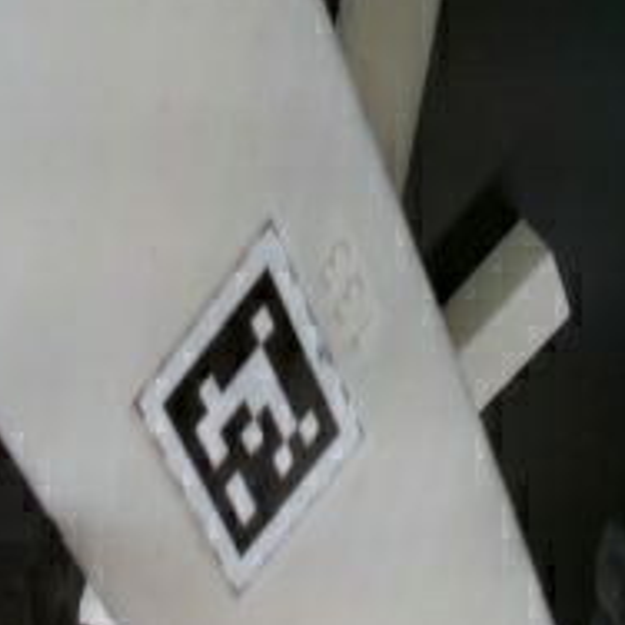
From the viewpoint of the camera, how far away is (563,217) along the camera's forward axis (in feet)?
0.857

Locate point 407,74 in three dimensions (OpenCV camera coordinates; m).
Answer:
(0.019, -0.027, 0.105)

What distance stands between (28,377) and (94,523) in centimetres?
1.5

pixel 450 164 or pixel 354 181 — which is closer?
pixel 354 181

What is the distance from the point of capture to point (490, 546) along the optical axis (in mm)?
89

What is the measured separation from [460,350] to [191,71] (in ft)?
0.639

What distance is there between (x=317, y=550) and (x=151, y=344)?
1.25 inches

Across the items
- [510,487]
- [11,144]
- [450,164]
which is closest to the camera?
[11,144]

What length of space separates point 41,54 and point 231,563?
0.158ft

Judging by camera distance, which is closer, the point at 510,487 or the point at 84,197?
the point at 84,197

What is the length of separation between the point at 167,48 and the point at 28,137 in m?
0.019

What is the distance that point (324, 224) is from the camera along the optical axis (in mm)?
73

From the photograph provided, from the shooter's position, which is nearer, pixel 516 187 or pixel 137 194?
pixel 137 194

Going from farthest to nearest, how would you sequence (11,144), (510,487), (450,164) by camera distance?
(510,487) → (450,164) → (11,144)

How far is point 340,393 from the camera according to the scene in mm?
78

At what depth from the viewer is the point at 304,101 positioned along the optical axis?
0.227 feet

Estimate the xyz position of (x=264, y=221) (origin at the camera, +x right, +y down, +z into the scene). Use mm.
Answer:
(-7, -7, 71)

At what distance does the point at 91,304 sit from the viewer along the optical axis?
0.070 meters

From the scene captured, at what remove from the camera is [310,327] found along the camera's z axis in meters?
0.076

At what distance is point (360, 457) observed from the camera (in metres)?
0.081

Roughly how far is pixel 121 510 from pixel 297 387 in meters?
0.028

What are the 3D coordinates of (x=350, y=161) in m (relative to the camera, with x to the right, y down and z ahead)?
(0.005, -0.012, 0.072)

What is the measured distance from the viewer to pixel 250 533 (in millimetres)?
81
